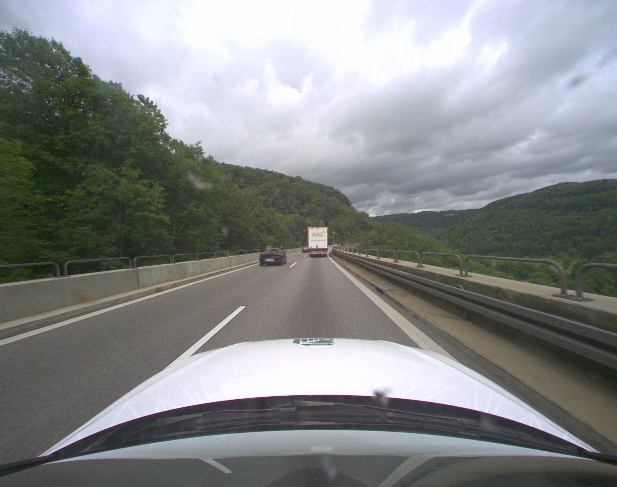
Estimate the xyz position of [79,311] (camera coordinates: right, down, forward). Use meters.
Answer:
(-5.35, 1.57, 5.82)

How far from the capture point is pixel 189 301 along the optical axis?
6949 millimetres

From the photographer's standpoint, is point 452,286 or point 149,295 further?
point 149,295

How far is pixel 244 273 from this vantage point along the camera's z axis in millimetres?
14315

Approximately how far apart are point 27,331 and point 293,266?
1450cm

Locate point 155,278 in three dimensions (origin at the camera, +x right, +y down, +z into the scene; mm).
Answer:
(-5880, 1320, 9595)

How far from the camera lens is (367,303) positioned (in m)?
6.37

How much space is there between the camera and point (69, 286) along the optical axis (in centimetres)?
629

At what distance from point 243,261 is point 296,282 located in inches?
484

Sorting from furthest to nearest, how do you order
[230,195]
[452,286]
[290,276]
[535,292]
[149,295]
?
[230,195] > [290,276] > [149,295] > [452,286] > [535,292]

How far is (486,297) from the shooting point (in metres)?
3.57

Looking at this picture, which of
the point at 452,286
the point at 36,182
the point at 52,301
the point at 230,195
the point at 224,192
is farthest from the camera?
the point at 230,195

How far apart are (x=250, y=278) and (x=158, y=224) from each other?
11.7m

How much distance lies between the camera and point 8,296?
5027mm

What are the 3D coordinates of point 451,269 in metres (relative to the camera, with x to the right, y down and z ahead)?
(3.14, 0.58, 5.45)

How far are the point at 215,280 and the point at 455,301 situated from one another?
9806mm

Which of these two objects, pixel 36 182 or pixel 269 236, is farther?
pixel 269 236

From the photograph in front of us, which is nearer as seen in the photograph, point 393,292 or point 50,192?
point 393,292

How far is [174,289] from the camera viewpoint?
9200 millimetres

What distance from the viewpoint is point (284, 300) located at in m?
6.95

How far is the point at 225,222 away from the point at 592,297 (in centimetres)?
4367

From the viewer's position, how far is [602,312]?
2.28 metres

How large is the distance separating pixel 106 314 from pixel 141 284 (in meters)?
3.07
